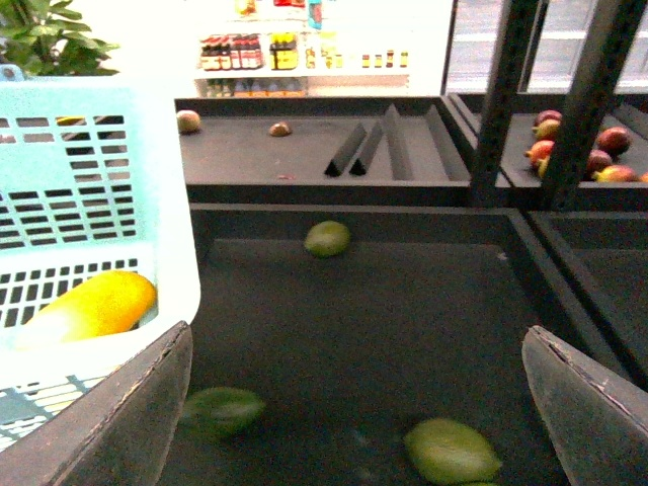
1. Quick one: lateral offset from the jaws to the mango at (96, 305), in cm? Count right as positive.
-20.0
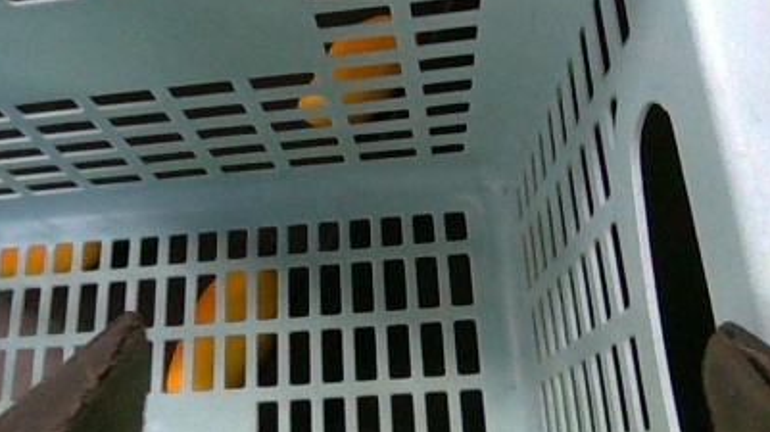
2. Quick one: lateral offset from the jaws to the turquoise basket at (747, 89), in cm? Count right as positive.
6.1
